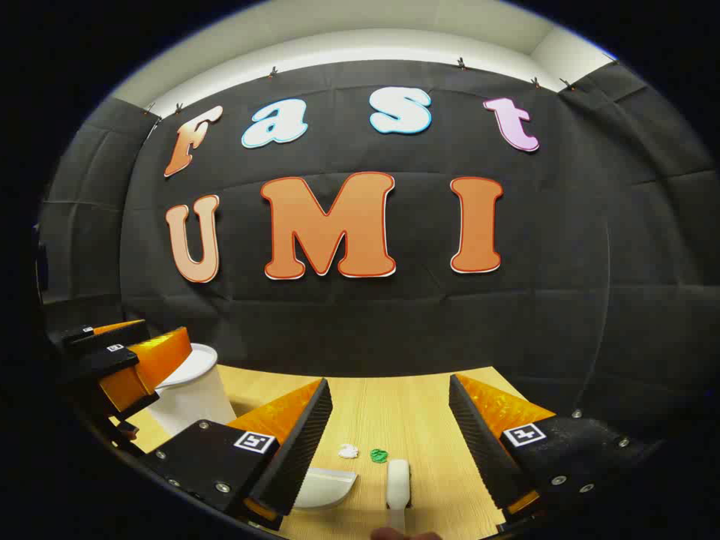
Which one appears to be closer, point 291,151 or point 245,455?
point 245,455

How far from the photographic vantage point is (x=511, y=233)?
0.536 m

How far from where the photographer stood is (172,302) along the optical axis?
1.944 ft

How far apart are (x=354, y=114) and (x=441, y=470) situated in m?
0.876

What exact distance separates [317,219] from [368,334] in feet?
1.114

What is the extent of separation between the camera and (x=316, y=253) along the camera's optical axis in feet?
1.863

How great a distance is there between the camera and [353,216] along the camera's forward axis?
550mm

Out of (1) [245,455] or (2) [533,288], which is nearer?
(1) [245,455]

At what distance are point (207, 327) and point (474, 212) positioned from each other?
82.3cm

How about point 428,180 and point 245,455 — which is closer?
point 245,455

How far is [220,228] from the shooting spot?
0.586 m

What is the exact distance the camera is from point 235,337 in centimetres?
63.1

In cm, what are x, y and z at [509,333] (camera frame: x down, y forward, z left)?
(19.2, 57.8, -41.8)

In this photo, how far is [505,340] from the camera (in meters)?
0.582

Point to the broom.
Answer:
(398, 480)

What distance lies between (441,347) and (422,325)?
0.093 m

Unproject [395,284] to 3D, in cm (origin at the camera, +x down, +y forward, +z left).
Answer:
(3.7, 57.5, -8.4)

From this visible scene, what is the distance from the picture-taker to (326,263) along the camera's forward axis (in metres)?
0.571
